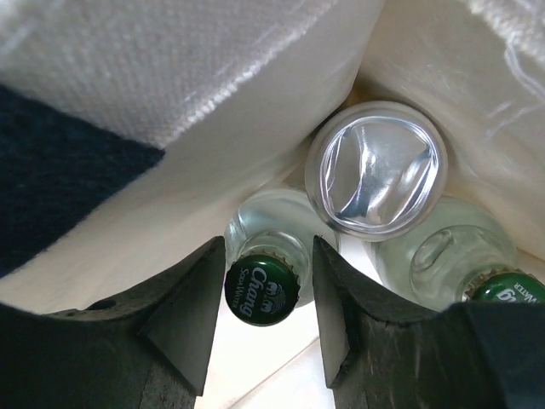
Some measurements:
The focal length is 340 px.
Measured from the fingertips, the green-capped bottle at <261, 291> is 1.3 inches away.
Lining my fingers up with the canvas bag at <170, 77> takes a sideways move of 0.3 inches left.
